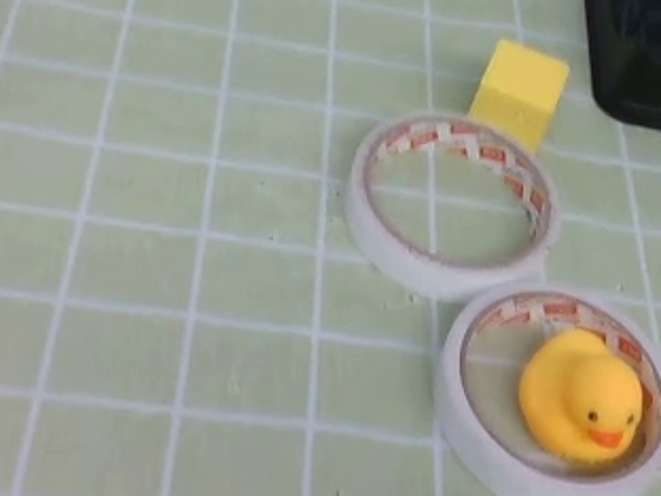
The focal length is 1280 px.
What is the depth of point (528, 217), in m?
0.57
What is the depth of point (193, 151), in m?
0.56
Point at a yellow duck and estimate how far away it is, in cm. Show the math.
Position in the image: (579, 393)
Endpoints: (533, 353), (628, 448)
Apparent size = √((628 - 533)² + (448 - 353)²) = 134 px
Real size ≈ 5.0 cm
Depth = focal length · real size / apparent size = 1280 · 5.0 / 134 = 47.8 cm
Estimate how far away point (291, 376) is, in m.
0.48
